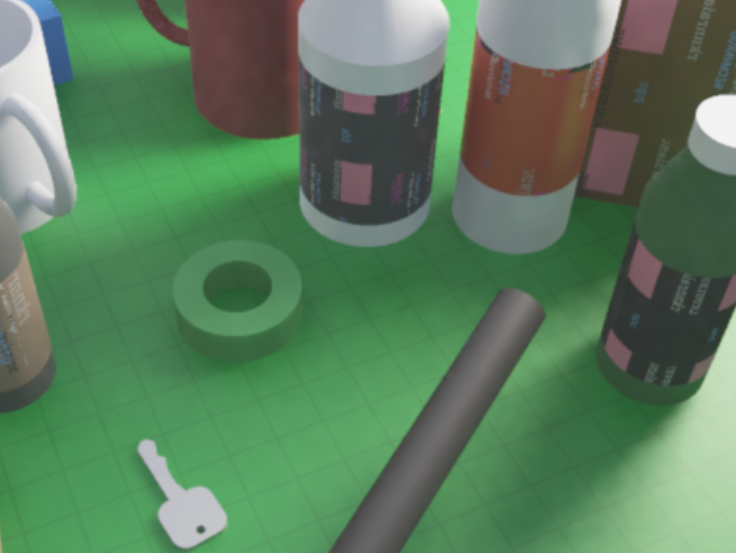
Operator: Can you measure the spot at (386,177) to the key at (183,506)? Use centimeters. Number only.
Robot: 17.9
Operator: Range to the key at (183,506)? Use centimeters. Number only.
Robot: 45.2
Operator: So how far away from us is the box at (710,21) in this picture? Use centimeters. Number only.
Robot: 49.6
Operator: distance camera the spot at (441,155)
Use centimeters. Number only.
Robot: 60.7
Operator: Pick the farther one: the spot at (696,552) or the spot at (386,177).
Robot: spot at (386,177)
